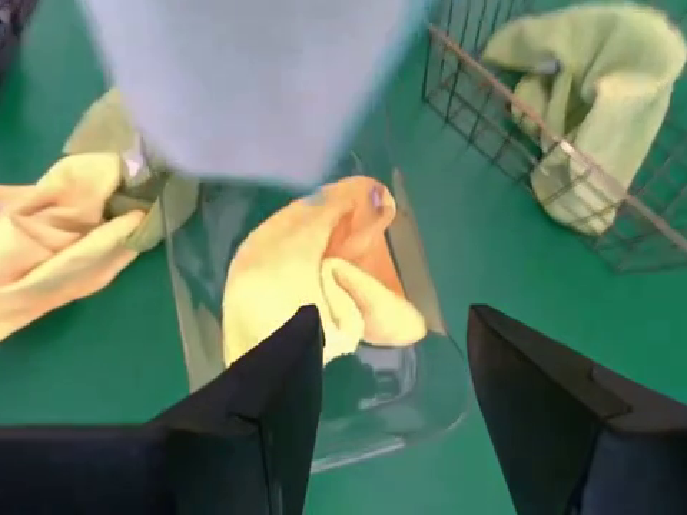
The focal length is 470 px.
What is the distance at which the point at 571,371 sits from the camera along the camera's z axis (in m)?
0.071

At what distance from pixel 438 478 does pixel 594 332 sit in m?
0.179

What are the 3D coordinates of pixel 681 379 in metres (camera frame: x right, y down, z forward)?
(0.283, 0.102, 0.380)

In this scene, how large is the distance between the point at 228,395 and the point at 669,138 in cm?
51.0

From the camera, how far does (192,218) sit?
40.1 cm

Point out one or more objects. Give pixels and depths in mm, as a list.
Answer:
- yellow towel (314, 272): 298 mm
- lime green towel (593, 77): 369 mm

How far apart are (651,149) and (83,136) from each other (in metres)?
0.513

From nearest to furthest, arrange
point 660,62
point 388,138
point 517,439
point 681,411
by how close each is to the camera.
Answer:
point 681,411
point 517,439
point 660,62
point 388,138

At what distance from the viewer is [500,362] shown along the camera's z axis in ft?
0.280

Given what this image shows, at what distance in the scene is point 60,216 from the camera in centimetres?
35.1

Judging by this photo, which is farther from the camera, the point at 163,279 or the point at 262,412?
the point at 163,279

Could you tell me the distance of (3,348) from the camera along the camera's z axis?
376 millimetres

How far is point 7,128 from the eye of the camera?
0.420m

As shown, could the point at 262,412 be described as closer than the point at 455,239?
Yes

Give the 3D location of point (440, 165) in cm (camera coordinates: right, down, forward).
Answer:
(8.8, -8.4, 42.0)

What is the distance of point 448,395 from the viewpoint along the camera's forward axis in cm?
37.4

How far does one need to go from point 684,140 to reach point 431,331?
1.005 feet

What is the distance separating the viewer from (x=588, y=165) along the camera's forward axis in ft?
0.944
